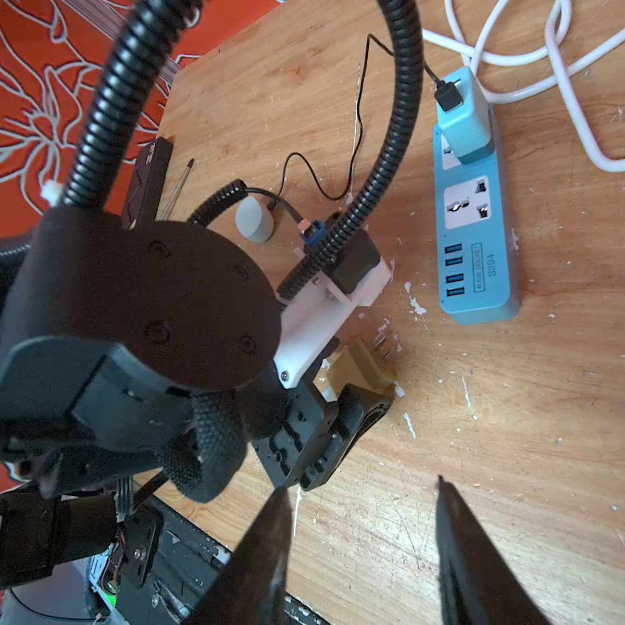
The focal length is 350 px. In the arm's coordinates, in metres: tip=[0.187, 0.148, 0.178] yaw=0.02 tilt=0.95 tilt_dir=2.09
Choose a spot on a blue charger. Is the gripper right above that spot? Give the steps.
Blue charger: pixel (463, 119)
Where the gripper would land: (509, 464)
Error right in the picture: about 0.011 m, after correcting for the viewing angle (in raw pixels, the point is left of the landing spot)
Error up in the picture: about 0.198 m
Picture right, in the arm's axes = (cos(yaw), sin(yaw)) = (cos(0.02), sin(0.02)) = (1.000, 0.020)
Picture up, in the arm's axes = (-sin(yaw), cos(yaw)) = (-0.020, 1.000)
Move = error right * picture right + error up * picture up = 0.011 * (1.000, 0.020) + 0.198 * (-0.020, 1.000) = (0.007, 0.198) m
Goal = tip + move = (0.187, 0.148) + (0.007, 0.198) = (0.194, 0.346) m
Length of the move = sqrt(0.007^2 + 0.198^2) = 0.198 m
Lined up (within 0.02 m)? 0.198 >= 0.02, so no
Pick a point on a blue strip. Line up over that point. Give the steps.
Blue strip: pixel (476, 259)
Where the gripper would land: (509, 464)
Error right in the picture: about 0.000 m
Error up in the picture: about 0.125 m
Picture right, in the arm's axes = (cos(yaw), sin(yaw)) = (cos(0.02), sin(0.02)) = (1.000, 0.020)
Picture up, in the arm's axes = (-sin(yaw), cos(yaw)) = (-0.020, 1.000)
Move = error right * picture right + error up * picture up = 0.000 * (1.000, 0.020) + 0.125 * (-0.020, 1.000) = (-0.003, 0.125) m
Goal = tip + move = (0.187, 0.148) + (-0.003, 0.125) = (0.184, 0.273) m
Length of the move = sqrt((-0.003)^2 + 0.125^2) = 0.125 m
Already lined up (within 0.02 m)? 0.125 >= 0.02, so no
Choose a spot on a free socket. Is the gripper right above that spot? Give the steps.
Free socket: pixel (469, 199)
Where the gripper would land: (509, 464)
Error right in the picture: about -0.002 m
Error up in the picture: about 0.169 m
Picture right, in the arm's axes = (cos(yaw), sin(yaw)) = (cos(0.02), sin(0.02)) = (1.000, 0.020)
Picture up, in the arm's axes = (-sin(yaw), cos(yaw)) = (-0.020, 1.000)
Move = error right * picture right + error up * picture up = -0.002 * (1.000, 0.020) + 0.169 * (-0.020, 1.000) = (-0.005, 0.169) m
Goal = tip + move = (0.187, 0.148) + (-0.005, 0.169) = (0.182, 0.317) m
Length of the move = sqrt((-0.005)^2 + 0.169^2) = 0.169 m
Lined up (within 0.02 m)? 0.169 >= 0.02, so no
